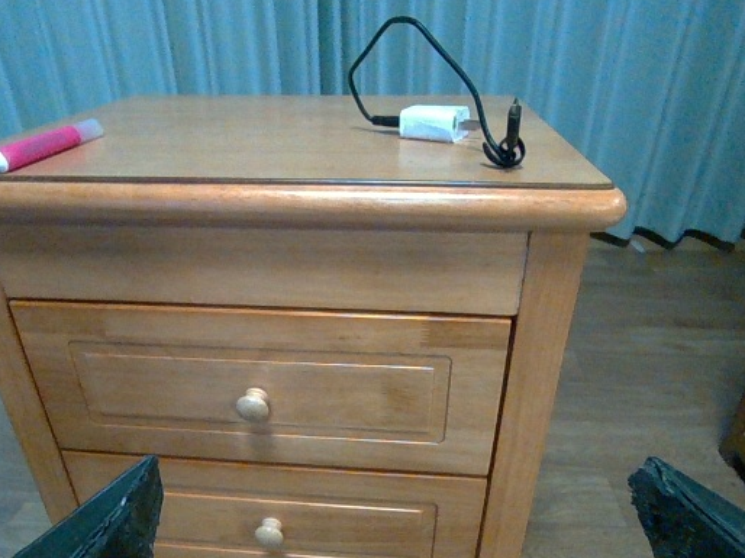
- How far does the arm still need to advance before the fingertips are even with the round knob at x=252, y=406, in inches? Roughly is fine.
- About 11 in.
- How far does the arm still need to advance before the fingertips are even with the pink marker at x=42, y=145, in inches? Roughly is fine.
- About 14 in.
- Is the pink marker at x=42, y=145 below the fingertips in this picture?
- No.
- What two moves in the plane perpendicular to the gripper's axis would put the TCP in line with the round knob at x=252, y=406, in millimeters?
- Left by 75 mm / down by 186 mm.
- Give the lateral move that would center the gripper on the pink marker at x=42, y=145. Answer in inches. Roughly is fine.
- Left by 9 in.
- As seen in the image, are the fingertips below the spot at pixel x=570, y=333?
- Yes.
